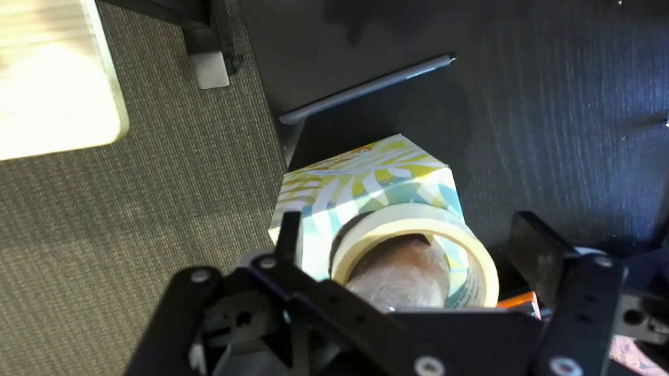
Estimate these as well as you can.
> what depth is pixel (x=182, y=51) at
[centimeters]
97.4
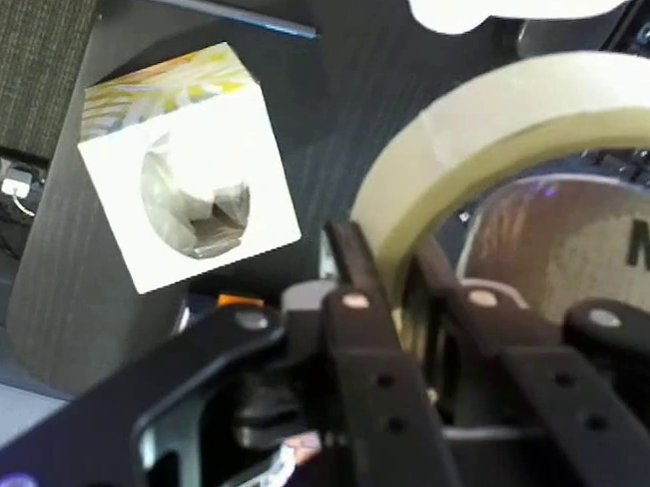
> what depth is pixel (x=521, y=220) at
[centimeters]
16.8
